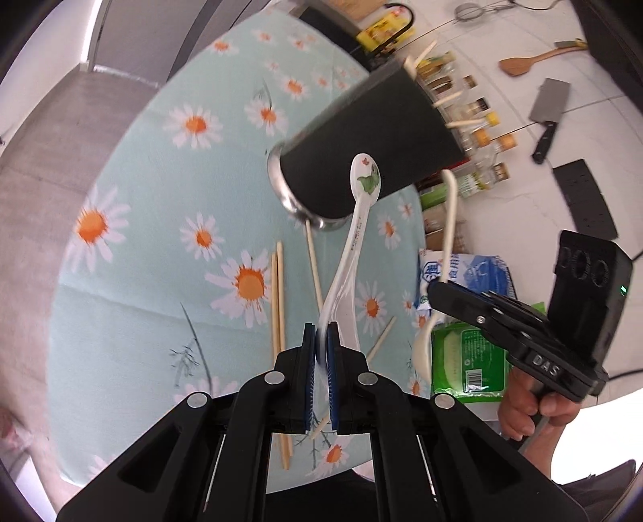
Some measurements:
Point (209, 159) appears at a camera distance of 192 mm.
From point (487, 267) to point (321, 256) it is 305 mm.
Taking depth into account, point (209, 159) and point (141, 254) are 106 mm apart.
Out of point (141, 254) and point (375, 416), the one further from the camera is point (141, 254).
For point (487, 267) versus point (321, 256), the deeper object is point (487, 267).
